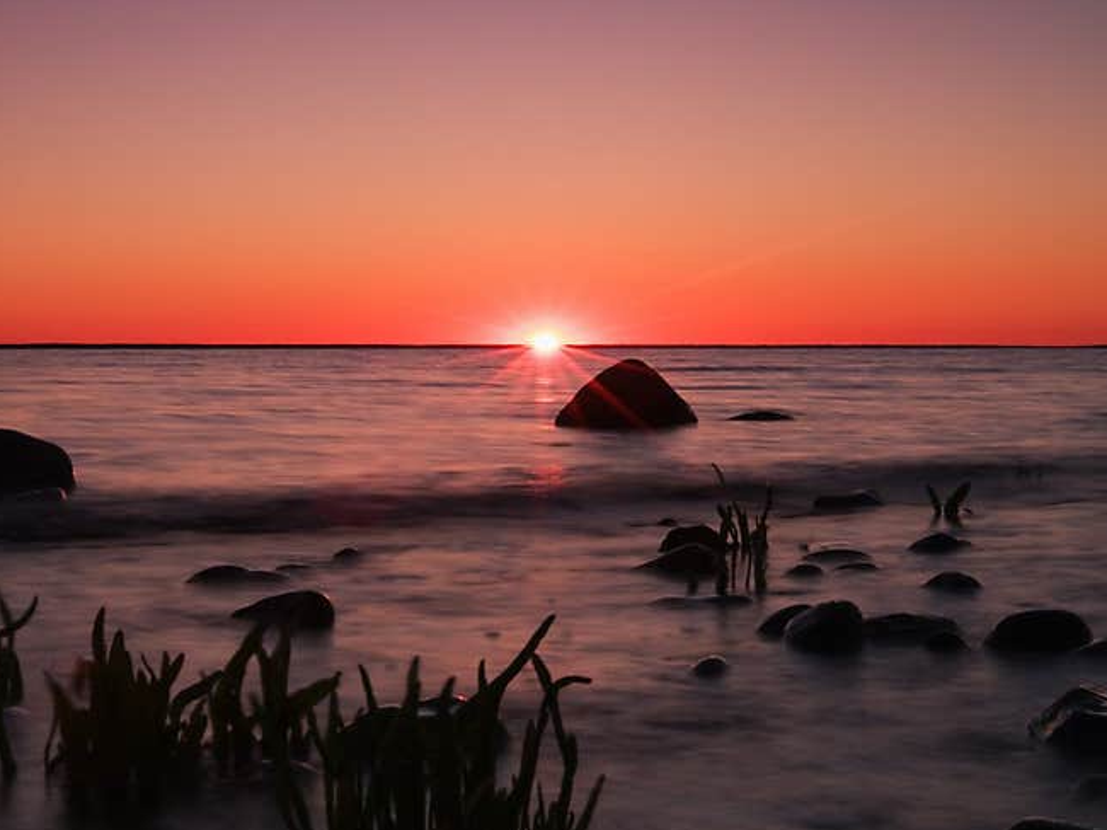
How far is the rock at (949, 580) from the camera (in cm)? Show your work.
Endpoints: (923, 584), (982, 588)
True size ~ 33.7 cm
Size in the image = sqrt((982 - 923)**2 + (588 - 584)**2) = 59 px
Focal length ~ 1430 px
Distance = focal length * true size / size in the image = 1430 * 33.7 / 59 = 816.8 cm
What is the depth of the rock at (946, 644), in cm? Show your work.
Endpoints: (923, 644), (968, 644)
True size ~ 19.8 cm
Size in the image = 968 - 923 = 45 px
Distance = focal length * true size / size in the image = 1430 * 19.8 / 45 = 629.2 cm
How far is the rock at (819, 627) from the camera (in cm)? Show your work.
Endpoints: (785, 630), (865, 630)
True size ~ 35.7 cm
Size in the image = 865 - 785 = 80 px
Distance = focal length * true size / size in the image = 1430 * 35.7 / 80 = 638.1 cm
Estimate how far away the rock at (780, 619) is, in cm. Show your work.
Endpoints: (800, 602), (766, 639)
True size ~ 23.9 cm
Size in the image = sqrt((800 - 766)**2 + (639 - 602)**2) = 50 px
Distance = focal length * true size / size in the image = 1430 * 23.9 / 50 = 683.5 cm
